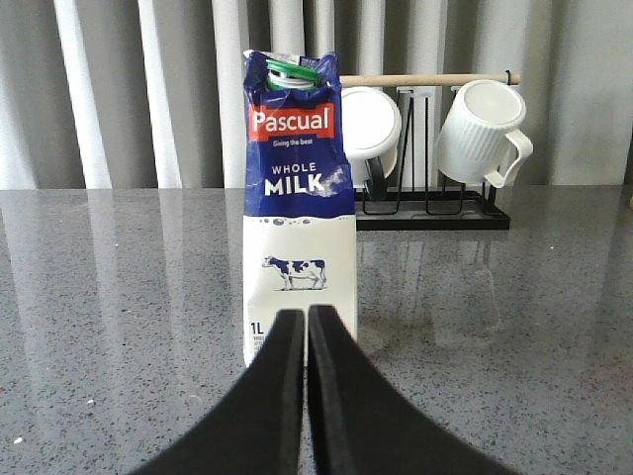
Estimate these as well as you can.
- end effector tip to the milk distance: 6.7 inches
